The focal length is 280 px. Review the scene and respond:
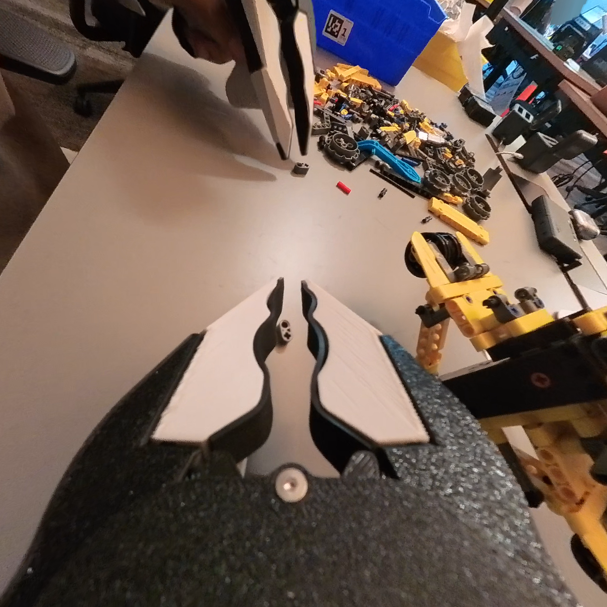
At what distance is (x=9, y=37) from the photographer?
304 mm

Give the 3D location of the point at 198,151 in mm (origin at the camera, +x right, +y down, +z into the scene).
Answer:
(-91, -131, 239)

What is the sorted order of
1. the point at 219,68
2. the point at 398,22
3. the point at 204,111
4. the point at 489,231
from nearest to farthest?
1. the point at 204,111
2. the point at 219,68
3. the point at 489,231
4. the point at 398,22

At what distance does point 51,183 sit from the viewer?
0.186m

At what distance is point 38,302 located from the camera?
0.462 ft

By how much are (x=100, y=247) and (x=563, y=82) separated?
258.4cm

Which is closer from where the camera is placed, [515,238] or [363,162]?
[363,162]

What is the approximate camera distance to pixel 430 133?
0.452 meters

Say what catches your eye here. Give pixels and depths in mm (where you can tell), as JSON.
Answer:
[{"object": "blue bin", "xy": [371, 23], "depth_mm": 432}, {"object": "yellow-black model", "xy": [486, 310]}]

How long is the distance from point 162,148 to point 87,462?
0.241 meters

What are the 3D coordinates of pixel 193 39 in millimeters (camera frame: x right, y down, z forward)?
(-96, -230, 243)

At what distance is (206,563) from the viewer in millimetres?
42

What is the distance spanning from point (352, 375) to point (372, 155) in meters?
0.343

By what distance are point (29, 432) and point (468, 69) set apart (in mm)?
930

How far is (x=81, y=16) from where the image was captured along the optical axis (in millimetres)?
764

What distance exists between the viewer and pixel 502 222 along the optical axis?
416mm

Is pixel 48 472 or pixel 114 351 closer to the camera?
pixel 48 472

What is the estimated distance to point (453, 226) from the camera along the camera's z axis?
353 millimetres
